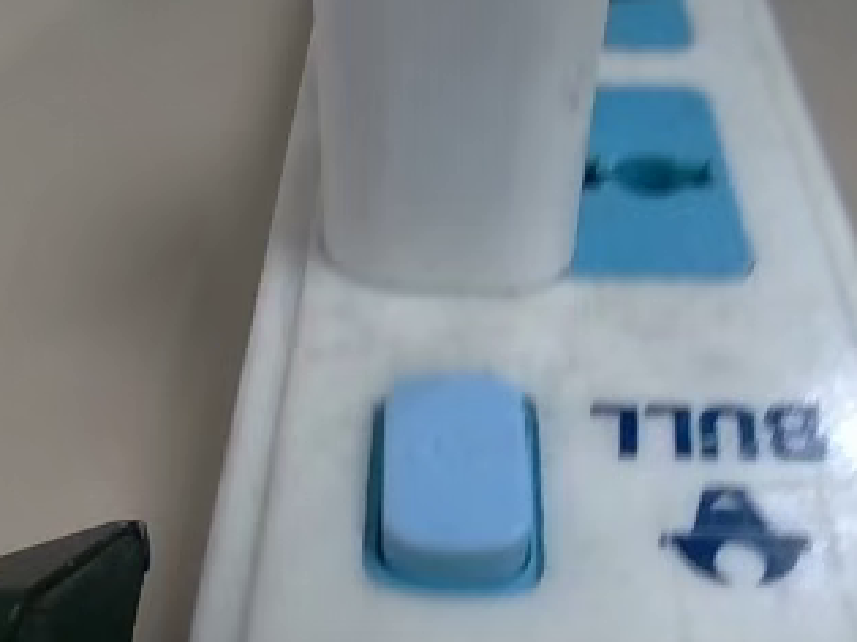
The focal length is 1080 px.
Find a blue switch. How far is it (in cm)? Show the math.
Position in the image: (458, 480)
Endpoints: (374, 482), (537, 482)
Apparent span = 537 - 374 = 163 px
Physical span ~ 1.2 cm
Depth = focal length * physical span / apparent span = 1080 * 1.2 / 163 = 8.0 cm
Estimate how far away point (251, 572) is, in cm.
8.0
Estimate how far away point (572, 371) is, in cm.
9.3
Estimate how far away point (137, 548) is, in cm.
9.8
